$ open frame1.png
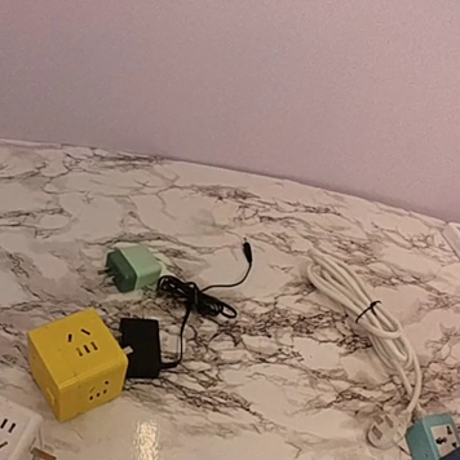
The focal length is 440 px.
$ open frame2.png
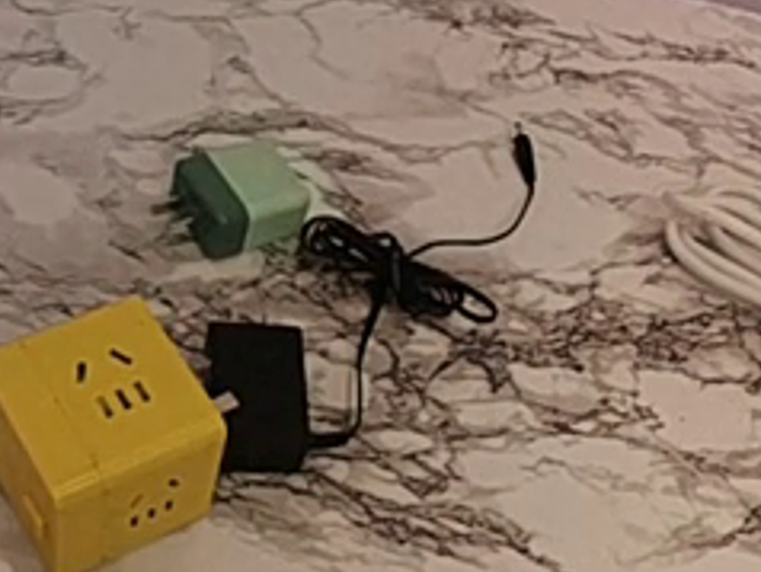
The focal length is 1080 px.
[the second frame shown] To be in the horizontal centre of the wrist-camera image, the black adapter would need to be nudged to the right.
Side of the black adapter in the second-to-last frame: left.
